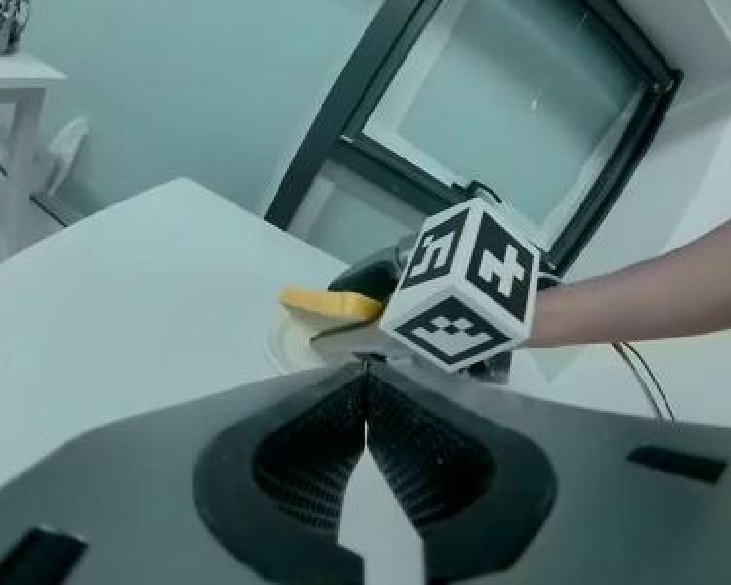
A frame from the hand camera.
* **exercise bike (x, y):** not in frame
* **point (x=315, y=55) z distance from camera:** 63.2 cm
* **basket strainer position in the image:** not in frame
